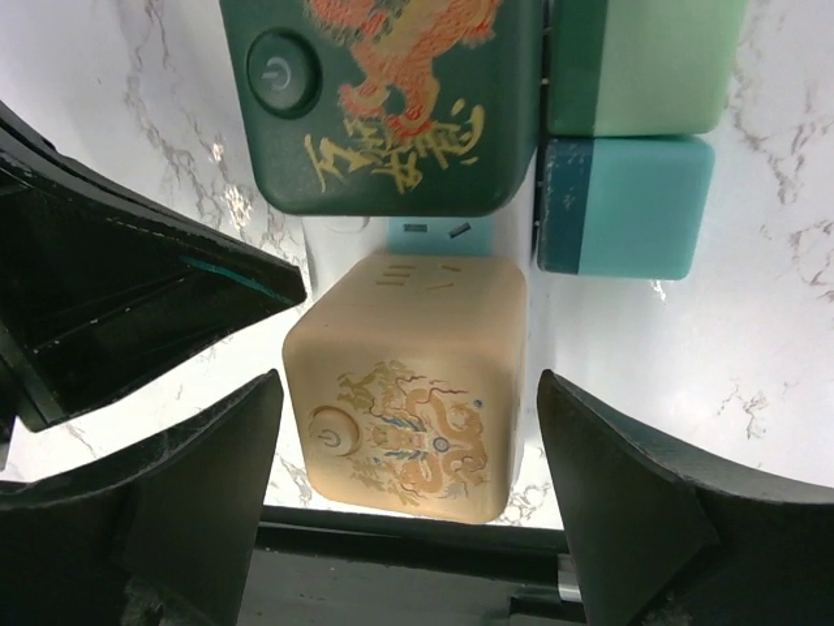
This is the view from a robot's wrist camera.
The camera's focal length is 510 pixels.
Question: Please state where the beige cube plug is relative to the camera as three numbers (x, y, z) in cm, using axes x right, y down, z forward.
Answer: (-0.2, 0.8, 12.0)

